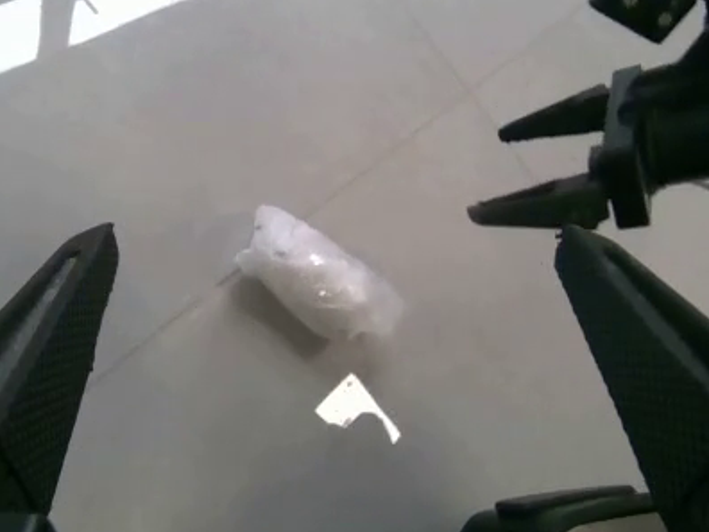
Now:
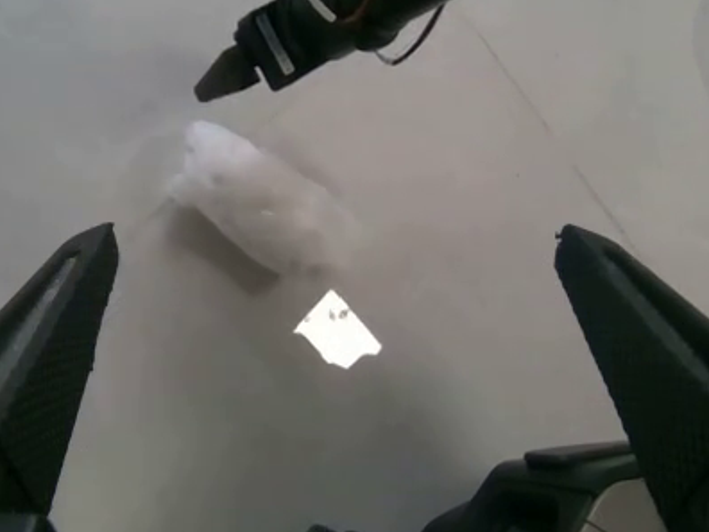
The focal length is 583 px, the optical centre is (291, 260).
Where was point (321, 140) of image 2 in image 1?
[367, 225]
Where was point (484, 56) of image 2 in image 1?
[512, 158]
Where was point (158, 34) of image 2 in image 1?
[234, 131]
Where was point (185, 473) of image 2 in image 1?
[237, 518]
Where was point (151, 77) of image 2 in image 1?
[226, 166]
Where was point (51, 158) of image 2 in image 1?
[140, 229]
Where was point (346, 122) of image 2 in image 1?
[390, 210]
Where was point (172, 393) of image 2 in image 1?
[229, 442]
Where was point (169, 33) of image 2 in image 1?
[243, 130]
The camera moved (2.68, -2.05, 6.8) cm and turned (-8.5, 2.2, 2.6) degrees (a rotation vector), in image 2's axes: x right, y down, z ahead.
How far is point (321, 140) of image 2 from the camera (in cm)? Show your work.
In image 1: (367, 225)
Lens distortion: small
Without the rotation = (367, 225) rotated by (8.5, -2.2, -2.6) degrees = (342, 134)
Disparity in x = 342 - 321 = 21 px
Pixels from centre = 342 - 291 = 51 px
Depth = (focal length * move right - pixels from centre * move ahead) / disparity = (583 * 2.68 - 51 * 6.8) / 21 = (1562.44 - 346.8) / 21 = 1215.64 / 21 = 57.9 cm
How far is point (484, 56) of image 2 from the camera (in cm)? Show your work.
In image 1: (512, 158)
Lens distortion: small
Without the rotation = (512, 158) rotated by (8.5, -2.2, -2.6) degrees = (488, 58)
Disparity in x = 488 - 484 = 4 px, too small to triangulate
Depth: about 66.5 cm
